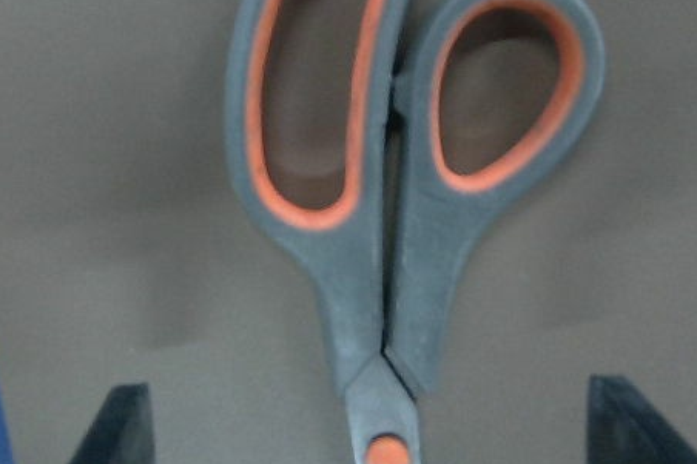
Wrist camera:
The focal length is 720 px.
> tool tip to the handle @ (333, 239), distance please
3.9 cm.
